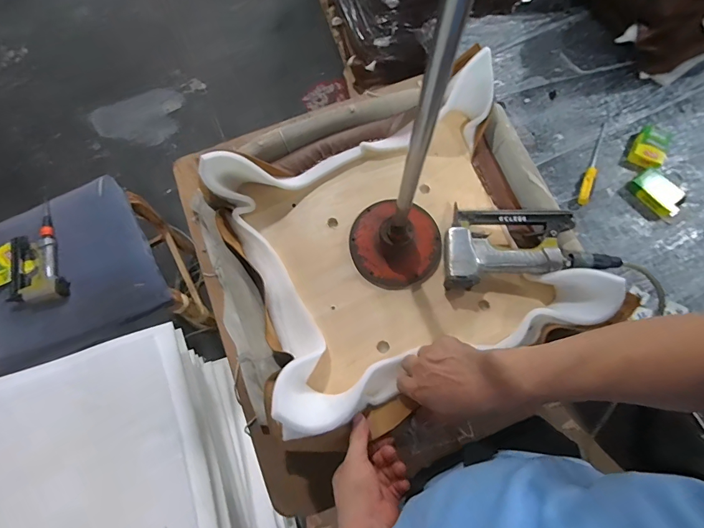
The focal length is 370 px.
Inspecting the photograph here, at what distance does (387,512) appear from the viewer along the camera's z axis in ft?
1.38

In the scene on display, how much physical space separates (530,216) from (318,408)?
1.402 ft

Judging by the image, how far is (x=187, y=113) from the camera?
2.02 m

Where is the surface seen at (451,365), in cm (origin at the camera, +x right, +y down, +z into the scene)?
(11.7, 12.0, 44.0)

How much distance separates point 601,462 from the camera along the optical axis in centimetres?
109.9

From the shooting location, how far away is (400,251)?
23.12 inches

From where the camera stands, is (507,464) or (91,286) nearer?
(507,464)

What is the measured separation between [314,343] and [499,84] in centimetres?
100.1

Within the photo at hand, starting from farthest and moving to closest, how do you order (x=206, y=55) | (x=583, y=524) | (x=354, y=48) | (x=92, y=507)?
1. (x=206, y=55)
2. (x=354, y=48)
3. (x=92, y=507)
4. (x=583, y=524)

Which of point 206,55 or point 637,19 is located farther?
point 206,55

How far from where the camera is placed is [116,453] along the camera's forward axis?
2.494 ft

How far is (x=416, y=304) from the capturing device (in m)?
0.58

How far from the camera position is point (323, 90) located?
2.05 m

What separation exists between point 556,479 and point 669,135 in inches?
45.82

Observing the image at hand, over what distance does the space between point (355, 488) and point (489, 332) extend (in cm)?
29.5

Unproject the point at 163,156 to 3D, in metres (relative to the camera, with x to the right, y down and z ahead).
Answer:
(-0.971, -0.554, 1.928)

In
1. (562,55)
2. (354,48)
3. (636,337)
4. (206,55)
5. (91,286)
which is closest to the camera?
(636,337)

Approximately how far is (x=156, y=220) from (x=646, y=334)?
1464 millimetres

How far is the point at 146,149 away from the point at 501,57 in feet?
5.62

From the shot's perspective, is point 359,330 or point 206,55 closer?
point 359,330

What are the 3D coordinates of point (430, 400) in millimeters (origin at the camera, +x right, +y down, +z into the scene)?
(93, 161, 441)

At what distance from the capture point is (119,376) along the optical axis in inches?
31.68

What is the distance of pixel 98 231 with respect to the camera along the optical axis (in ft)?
3.42
